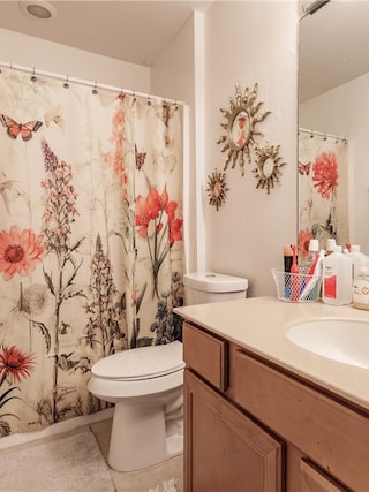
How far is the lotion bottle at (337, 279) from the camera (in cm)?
114.8
